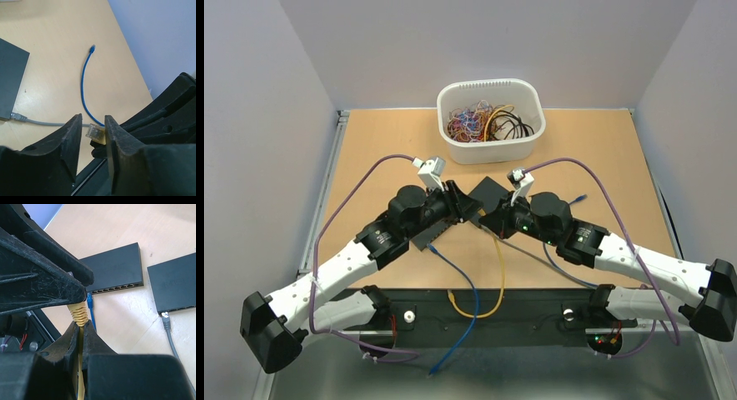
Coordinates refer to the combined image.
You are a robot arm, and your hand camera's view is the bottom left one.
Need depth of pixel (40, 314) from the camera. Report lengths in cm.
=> The depth is 46.7 centimetres.
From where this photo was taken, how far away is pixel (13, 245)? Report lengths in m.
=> That's 0.097 metres.
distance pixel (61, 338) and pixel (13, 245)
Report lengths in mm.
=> It comes to 65 millimetres.
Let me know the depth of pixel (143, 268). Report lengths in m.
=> I'd estimate 0.372 metres.
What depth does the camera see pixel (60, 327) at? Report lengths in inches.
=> Maybe 16.5 inches.
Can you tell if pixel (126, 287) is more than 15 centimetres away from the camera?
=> Yes.
